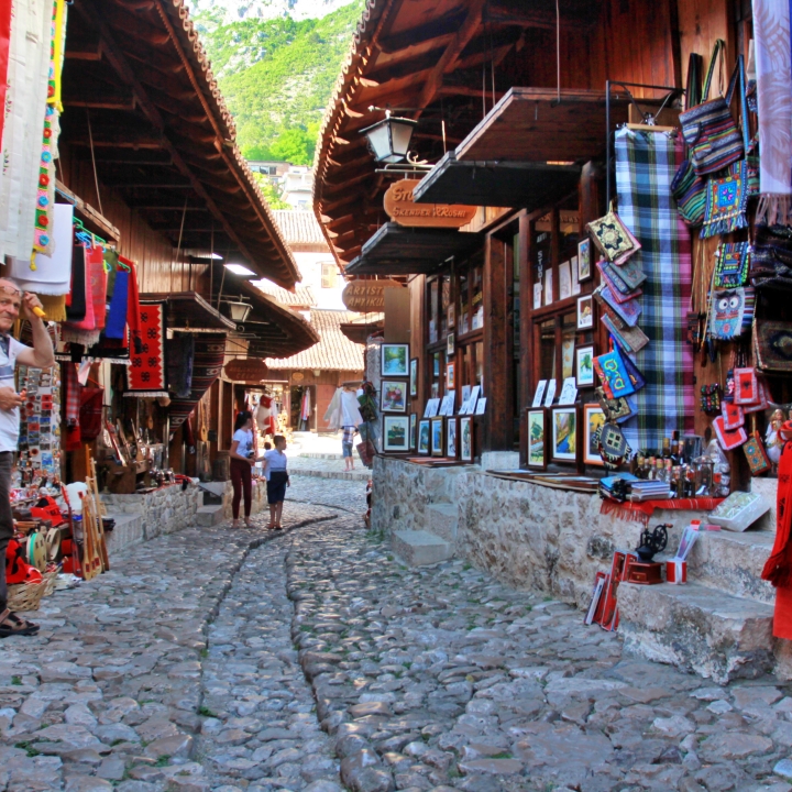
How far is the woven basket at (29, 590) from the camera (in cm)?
539.8
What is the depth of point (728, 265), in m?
5.211
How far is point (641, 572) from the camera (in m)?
4.559
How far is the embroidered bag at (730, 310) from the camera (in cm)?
521.9
